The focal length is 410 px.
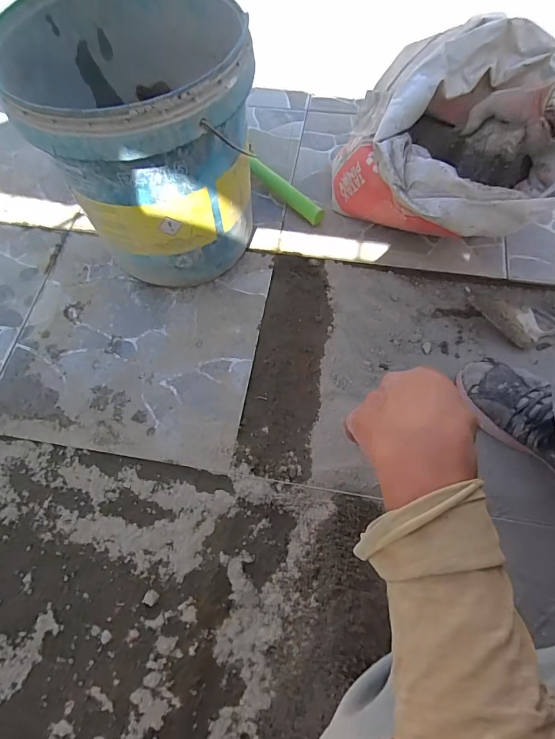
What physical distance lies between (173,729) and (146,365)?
48.6 cm

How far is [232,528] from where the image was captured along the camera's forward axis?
573 mm

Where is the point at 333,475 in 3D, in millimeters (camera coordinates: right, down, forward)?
(81, 155, 596)

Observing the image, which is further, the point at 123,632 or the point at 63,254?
the point at 63,254

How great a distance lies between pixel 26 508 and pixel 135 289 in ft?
1.287

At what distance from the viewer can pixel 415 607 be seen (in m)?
0.211

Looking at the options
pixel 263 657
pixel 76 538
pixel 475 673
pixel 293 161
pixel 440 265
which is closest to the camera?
pixel 475 673

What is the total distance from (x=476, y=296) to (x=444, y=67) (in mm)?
341

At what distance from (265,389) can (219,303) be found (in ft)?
0.594

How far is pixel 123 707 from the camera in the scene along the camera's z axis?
482 mm

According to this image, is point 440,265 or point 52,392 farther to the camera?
point 440,265

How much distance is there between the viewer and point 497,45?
62.8 centimetres

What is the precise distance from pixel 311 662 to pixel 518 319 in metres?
0.604

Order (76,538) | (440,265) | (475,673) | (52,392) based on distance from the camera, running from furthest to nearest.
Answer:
1. (440,265)
2. (52,392)
3. (76,538)
4. (475,673)

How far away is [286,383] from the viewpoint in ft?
2.169

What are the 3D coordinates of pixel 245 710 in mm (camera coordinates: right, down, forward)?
(-39, 414, 487)

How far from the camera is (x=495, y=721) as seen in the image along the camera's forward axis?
0.175 m

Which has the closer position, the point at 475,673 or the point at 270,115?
the point at 475,673

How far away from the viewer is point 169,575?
54.7 cm

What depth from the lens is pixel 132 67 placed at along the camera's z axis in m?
0.655

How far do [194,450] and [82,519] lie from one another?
0.183m

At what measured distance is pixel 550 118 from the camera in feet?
1.816

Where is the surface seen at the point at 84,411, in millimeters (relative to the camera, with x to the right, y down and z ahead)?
(-302, 66, 640)
